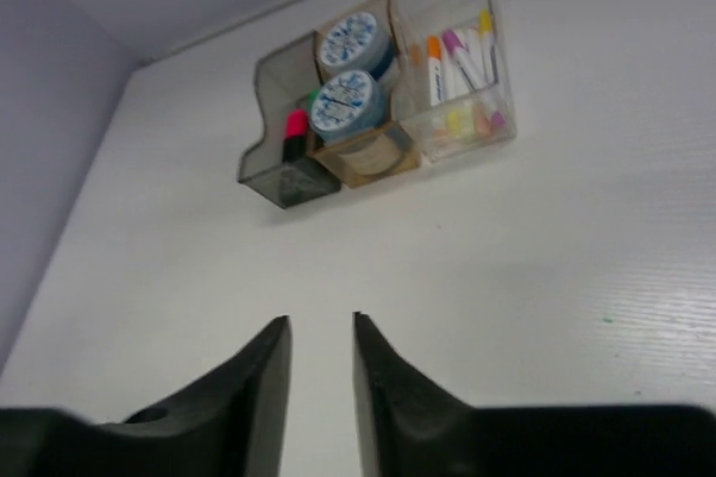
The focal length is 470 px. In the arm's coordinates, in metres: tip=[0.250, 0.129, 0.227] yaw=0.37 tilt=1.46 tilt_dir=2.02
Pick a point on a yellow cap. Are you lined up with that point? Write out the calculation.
Yellow cap: at (484, 26)
Where the gripper would land if lowered straight down: (510, 438)
Offset right in the image ≈ 0.056 m, ignoring height (the point only appears left of the landing spot because of the viewpoint)
Offset up in the image ≈ 0.344 m
Image right, in the arm's axes = (cos(yaw), sin(yaw)) = (cos(0.37), sin(0.37)) = (0.932, 0.362)
Image up, in the arm's axes = (-sin(yaw), cos(yaw)) = (-0.362, 0.932)
Move = offset right * image right + offset up * image up = 0.056 * (0.932, 0.362) + 0.344 * (-0.362, 0.932) = (-0.072, 0.341) m
Target = tip + move = (0.250, 0.129) + (-0.072, 0.341) = (0.178, 0.470) m
Length of the move = sqrt((-0.072)^2 + 0.341^2) = 0.349 m
Lined up (within 0.02 m)? 0.349 >= 0.02, so no
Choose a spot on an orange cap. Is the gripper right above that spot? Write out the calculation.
Orange cap: at (434, 46)
Where the gripper would land if lowered straight down: (510, 438)
Offset right in the image ≈ 0.010 m, ignoring height (the point only appears left of the landing spot because of the viewpoint)
Offset up in the image ≈ 0.344 m
Image right, in the arm's axes = (cos(yaw), sin(yaw)) = (cos(0.37), sin(0.37)) = (0.932, 0.362)
Image up, in the arm's axes = (-sin(yaw), cos(yaw)) = (-0.362, 0.932)
Move = offset right * image right + offset up * image up = 0.010 * (0.932, 0.362) + 0.344 * (-0.362, 0.932) = (-0.115, 0.324) m
Target = tip + move = (0.250, 0.129) + (-0.115, 0.324) = (0.135, 0.453) m
Length of the move = sqrt((-0.115)^2 + 0.324^2) = 0.344 m
Lined up (within 0.02 m)? 0.344 >= 0.02, so no
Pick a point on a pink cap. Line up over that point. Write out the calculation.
Pink cap: at (296, 125)
Where the gripper would land if lowered straight down: (510, 438)
Offset right in the image ≈ -0.147 m
Offset up in the image ≈ 0.331 m
Image right, in the arm's axes = (cos(yaw), sin(yaw)) = (cos(0.37), sin(0.37)) = (0.932, 0.362)
Image up, in the arm's axes = (-sin(yaw), cos(yaw)) = (-0.362, 0.932)
Move = offset right * image right + offset up * image up = -0.147 * (0.932, 0.362) + 0.331 * (-0.362, 0.932) = (-0.257, 0.255) m
Target = tip + move = (0.250, 0.129) + (-0.257, 0.255) = (-0.007, 0.384) m
Length of the move = sqrt((-0.257)^2 + 0.255^2) = 0.362 m
Lined up before the move (within 0.02 m)? 0.362 >= 0.02, so no
